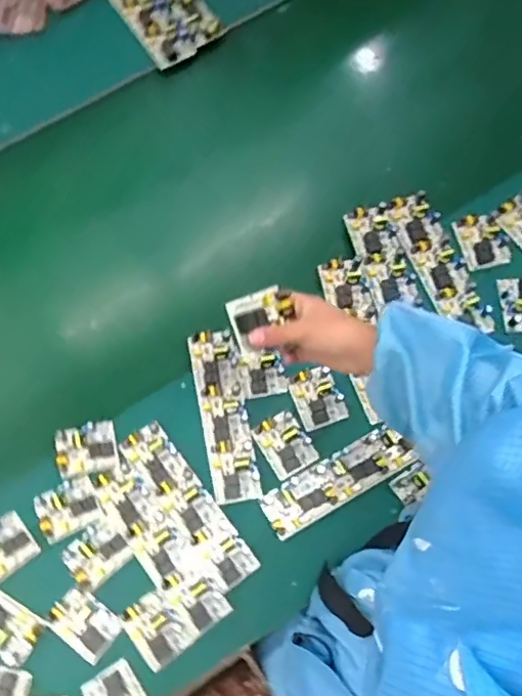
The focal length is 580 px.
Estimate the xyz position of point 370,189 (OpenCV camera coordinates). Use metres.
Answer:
(0.318, -0.458, 1.825)

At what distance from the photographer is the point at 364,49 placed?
1.410 metres

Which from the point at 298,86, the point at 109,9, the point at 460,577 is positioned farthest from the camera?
the point at 298,86

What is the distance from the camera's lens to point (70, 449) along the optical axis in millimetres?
770

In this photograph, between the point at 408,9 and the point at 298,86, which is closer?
the point at 408,9

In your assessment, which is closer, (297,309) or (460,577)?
(460,577)

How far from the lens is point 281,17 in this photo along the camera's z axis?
134.7cm

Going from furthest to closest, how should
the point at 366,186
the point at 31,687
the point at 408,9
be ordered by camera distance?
the point at 366,186
the point at 408,9
the point at 31,687

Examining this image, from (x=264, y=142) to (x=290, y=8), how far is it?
0.413 metres

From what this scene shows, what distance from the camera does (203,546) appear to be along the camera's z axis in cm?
73.4

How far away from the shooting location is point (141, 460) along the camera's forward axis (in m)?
0.773

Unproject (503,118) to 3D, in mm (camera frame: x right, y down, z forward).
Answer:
(558, -523, 1471)

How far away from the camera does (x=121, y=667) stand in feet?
2.230

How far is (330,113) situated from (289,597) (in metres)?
1.294

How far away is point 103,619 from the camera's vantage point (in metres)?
0.698

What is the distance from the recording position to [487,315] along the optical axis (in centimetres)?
85.6

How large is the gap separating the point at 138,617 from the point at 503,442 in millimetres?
542

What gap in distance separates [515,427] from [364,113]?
141.5 centimetres

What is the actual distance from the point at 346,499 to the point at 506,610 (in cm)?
44.2

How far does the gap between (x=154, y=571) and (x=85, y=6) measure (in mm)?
988

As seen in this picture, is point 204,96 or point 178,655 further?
point 204,96

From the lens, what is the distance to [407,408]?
553 millimetres

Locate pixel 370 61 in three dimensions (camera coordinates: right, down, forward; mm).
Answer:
(244, -642, 1439)
